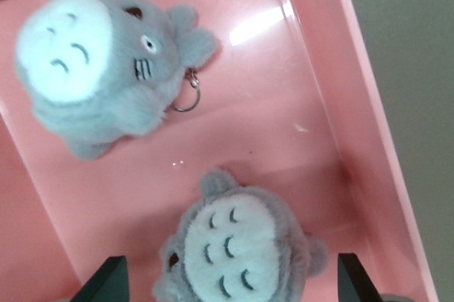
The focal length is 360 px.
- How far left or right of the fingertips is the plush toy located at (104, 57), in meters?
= left by 0.063
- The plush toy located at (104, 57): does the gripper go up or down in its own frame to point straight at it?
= up
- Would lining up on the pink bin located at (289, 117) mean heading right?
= Yes.
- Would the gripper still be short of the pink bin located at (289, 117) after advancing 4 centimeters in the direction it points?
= Yes.
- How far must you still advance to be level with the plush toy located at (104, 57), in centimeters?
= 2.0
